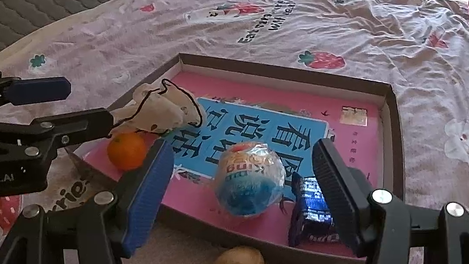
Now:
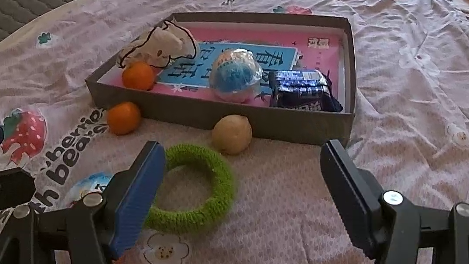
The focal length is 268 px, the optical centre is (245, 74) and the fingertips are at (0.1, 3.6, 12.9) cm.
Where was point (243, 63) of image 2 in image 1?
[261, 176]
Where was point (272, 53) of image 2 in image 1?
[298, 128]
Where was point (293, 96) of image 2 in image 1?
[323, 226]
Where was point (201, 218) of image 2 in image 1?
out of view
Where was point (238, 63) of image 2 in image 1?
[255, 176]
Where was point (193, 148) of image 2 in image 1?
out of view
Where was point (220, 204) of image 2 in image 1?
out of view
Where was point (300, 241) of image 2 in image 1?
out of view
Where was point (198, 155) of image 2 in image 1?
out of view
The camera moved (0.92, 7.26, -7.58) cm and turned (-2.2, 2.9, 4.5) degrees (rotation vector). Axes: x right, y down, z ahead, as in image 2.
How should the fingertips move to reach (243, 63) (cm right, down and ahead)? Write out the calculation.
Match in image 1: (261, 176)
Lens distortion: small
Without the rotation = (261, 176) rotated by (2.2, -2.9, -4.5) degrees = (255, 163)
Disparity in y = 163 − 63 = 100 px
Pixels from centre = 163 − 74 = 89 px
Depth = (focal length × move down − pixels from centre × move ahead) ÷ disparity = (268 × 7.26 − 89 × (-7.58)) ÷ 100 = (1945.68 − (-674.62)) ÷ 100 = 2620.3 ÷ 100 = 26.2 cm
Right of the camera = (x − centre x) × depth ÷ focal length = (243 − 245) × 26.2 ÷ 268 = -0.2 cm
Down from the camera = (y − centre y) × depth ÷ focal length = (63 − 74) × 26.2 ÷ 268 = -1.1 cm
From the fingertips = (right, down, depth) − fingertips = (-0.2, -1.1, 26.2) − (0.1, 3.6, 12.9) = (-0.3, -4.7, 13.3) cm
Would closing now pinch that exact spot? no
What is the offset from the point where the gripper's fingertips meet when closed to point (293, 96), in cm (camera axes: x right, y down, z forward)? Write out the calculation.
Match in image 1: (323, 226)
Lens distortion: too large to triangulate
Depth ≈ 23.7 cm
Right of the camera ≈ 4.4 cm
Down from the camera ≈ 1.9 cm
From the fingertips = (right, down, depth) − fingertips = (4.4, 1.9, 23.7) − (0.1, 3.6, 12.9) = (4.3, -1.7, 10.8) cm
Would closing now pinch that exact spot? no
